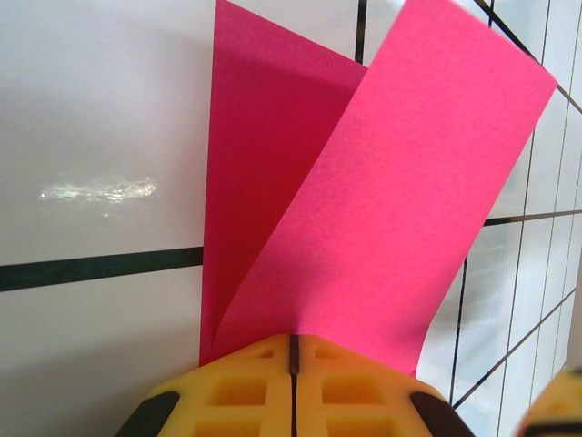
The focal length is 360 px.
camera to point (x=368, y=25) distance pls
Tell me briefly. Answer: About 10.6 centimetres.
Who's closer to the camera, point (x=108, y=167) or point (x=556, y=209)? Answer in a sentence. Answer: It looks like point (x=108, y=167) is nearer.
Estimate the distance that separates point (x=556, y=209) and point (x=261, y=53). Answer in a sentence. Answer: My estimate is 34.9 centimetres.
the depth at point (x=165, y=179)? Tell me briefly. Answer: Maybe 6.9 centimetres.
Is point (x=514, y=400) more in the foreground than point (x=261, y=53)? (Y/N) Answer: N.
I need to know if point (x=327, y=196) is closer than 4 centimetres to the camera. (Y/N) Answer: N.
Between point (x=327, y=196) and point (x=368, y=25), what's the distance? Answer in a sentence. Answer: My estimate is 5.5 centimetres.
